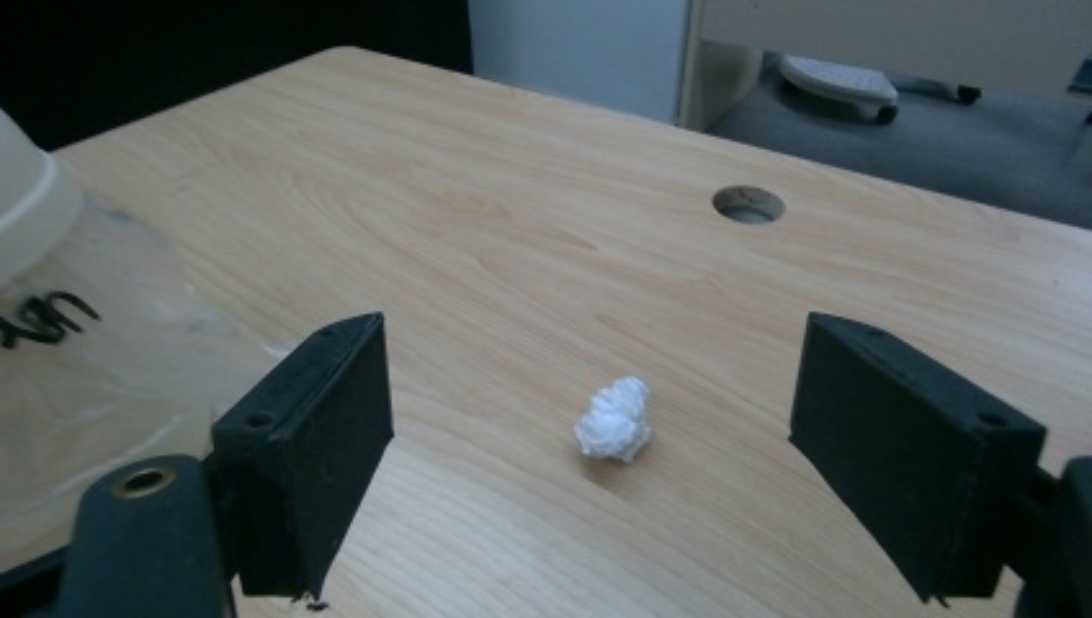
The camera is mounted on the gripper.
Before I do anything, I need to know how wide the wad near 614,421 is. 2.8 cm
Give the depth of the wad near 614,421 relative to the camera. 23.2 cm
